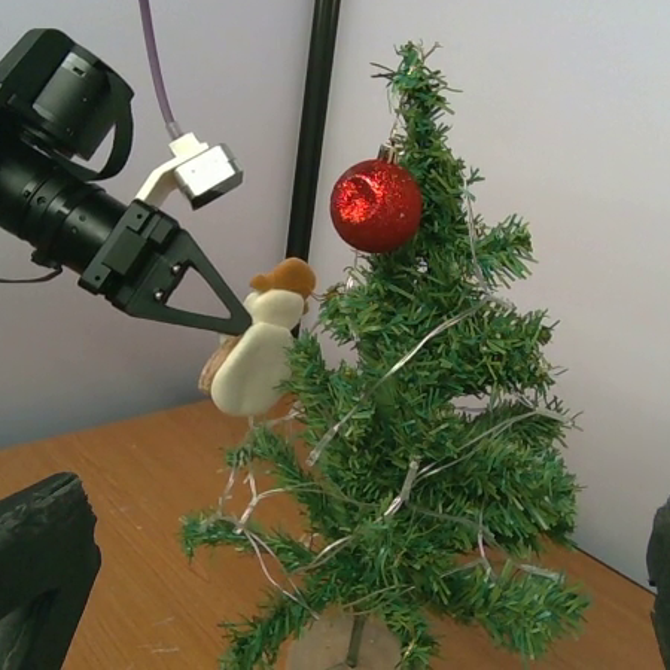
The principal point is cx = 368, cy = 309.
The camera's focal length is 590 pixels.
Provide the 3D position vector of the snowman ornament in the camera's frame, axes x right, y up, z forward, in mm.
[-80, -36, 411]
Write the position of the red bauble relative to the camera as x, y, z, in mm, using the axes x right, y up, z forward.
[3, 52, 291]
